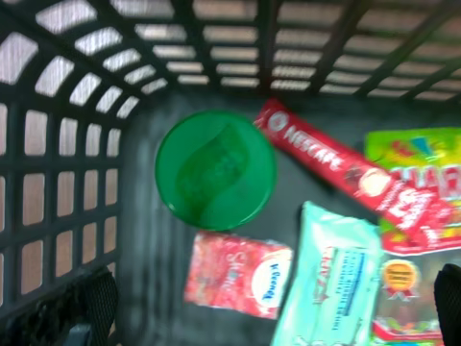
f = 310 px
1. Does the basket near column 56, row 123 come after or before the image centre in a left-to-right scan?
Before
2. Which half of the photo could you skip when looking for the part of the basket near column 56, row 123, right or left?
Right
